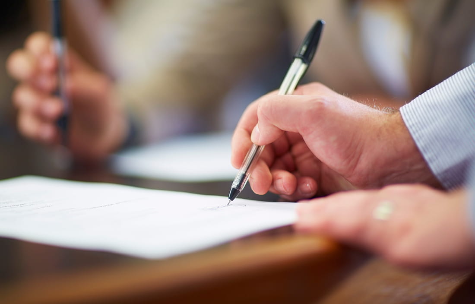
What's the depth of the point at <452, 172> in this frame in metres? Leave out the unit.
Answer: 0.321
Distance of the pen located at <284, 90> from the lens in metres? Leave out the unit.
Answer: 0.369
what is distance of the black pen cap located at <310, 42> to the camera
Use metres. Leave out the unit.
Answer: 0.373
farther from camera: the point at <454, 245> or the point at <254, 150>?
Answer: point at <254, 150>
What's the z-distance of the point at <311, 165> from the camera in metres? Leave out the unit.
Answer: 0.385
